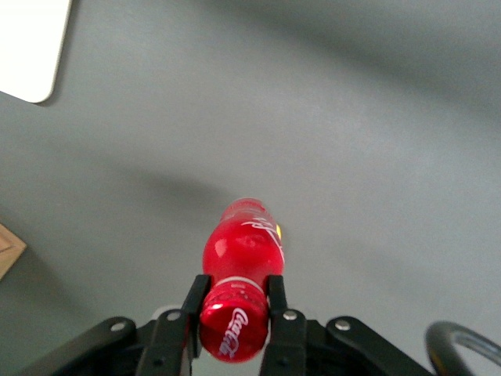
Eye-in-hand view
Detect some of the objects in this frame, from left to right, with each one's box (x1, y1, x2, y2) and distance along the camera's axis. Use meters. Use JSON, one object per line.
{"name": "white rectangular object", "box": [0, 0, 71, 103], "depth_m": 0.490}
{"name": "brown wooden block", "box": [0, 224, 27, 280], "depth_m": 0.545}

